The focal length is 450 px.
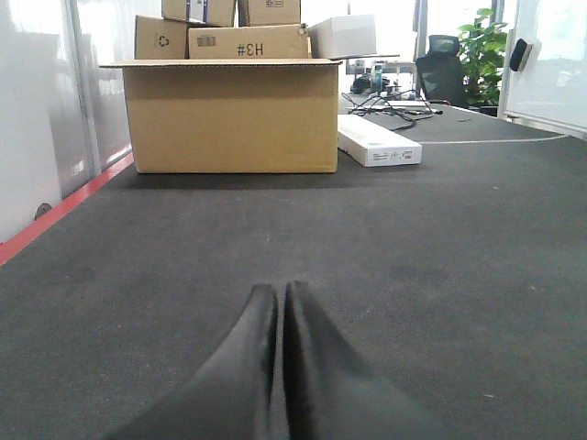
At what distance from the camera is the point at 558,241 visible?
25.15 inches

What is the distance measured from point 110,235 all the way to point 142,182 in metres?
0.292

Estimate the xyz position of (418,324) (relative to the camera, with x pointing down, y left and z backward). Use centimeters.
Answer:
(12.3, -13.0, -44.6)

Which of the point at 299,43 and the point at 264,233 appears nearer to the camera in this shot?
the point at 264,233

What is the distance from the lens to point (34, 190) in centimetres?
81.0

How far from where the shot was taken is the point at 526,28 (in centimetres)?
164.1

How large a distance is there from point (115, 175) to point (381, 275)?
0.696 meters

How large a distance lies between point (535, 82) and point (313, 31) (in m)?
1.031

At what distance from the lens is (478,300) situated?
48.8 cm

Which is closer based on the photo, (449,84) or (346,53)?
(346,53)

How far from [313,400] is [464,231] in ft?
2.177

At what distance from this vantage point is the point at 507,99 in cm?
177.8

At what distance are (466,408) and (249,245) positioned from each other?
0.362 m

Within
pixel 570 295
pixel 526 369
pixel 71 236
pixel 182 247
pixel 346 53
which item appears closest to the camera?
pixel 526 369

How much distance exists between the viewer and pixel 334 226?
70.3 centimetres

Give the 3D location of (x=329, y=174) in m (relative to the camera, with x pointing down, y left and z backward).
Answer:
(-0.056, -0.098, -1.005)

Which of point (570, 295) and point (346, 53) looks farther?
point (346, 53)

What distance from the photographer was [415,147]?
107.1 centimetres

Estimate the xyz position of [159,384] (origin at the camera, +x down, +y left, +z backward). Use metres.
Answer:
(0.151, 0.103, -0.370)

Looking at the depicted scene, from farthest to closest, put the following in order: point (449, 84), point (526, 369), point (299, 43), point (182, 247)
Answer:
1. point (449, 84)
2. point (299, 43)
3. point (182, 247)
4. point (526, 369)

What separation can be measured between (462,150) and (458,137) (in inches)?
8.06

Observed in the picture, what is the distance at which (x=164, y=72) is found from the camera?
938 millimetres

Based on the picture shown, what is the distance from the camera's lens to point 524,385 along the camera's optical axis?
1.197 feet
